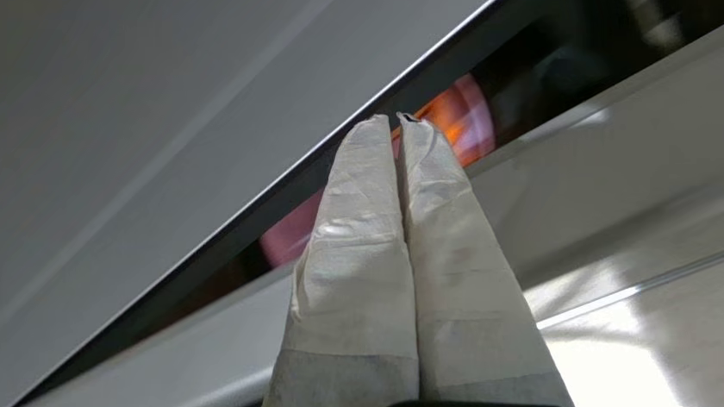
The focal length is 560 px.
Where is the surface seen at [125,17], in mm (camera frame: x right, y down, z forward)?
(-114, -89, 255)

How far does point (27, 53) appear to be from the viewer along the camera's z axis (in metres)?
0.319

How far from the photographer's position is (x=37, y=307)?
0.873 feet

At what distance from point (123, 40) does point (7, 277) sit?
14.4cm

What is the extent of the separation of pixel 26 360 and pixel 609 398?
355 mm

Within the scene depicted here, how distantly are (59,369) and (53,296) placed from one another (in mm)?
34

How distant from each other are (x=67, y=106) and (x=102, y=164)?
55mm

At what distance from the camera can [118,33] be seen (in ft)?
0.844

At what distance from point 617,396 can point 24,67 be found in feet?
1.428

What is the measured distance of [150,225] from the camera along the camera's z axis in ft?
0.729

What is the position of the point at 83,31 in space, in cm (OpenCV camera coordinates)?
(-14.8, -9.1, 27.9)

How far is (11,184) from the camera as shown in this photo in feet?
0.997

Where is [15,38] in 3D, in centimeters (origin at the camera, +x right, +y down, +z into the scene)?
(-22.1, -10.5, 33.4)

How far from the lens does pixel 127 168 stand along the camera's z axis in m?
0.237

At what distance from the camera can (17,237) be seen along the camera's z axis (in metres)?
0.289

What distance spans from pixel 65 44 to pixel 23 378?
0.567 ft

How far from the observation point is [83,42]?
277mm

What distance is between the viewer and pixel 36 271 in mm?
273
